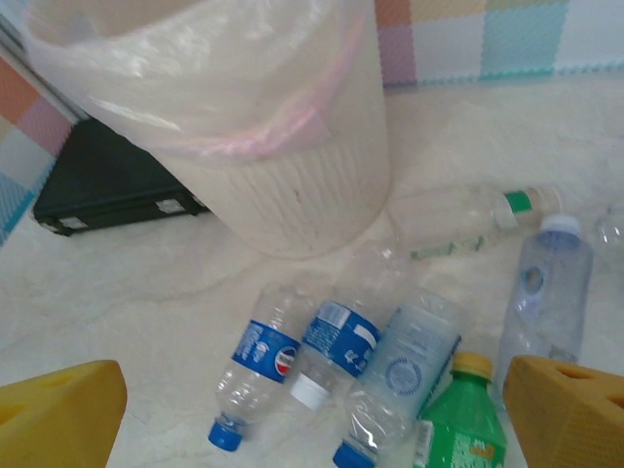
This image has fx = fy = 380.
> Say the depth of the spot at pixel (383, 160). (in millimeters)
410 mm
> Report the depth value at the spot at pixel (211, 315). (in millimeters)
452 mm
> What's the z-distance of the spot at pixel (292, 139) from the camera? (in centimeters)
27.6 cm
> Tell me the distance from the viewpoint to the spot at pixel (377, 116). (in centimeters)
35.4 cm
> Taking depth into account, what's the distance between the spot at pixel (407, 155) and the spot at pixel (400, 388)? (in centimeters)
29.5 cm
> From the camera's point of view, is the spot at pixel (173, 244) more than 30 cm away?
yep
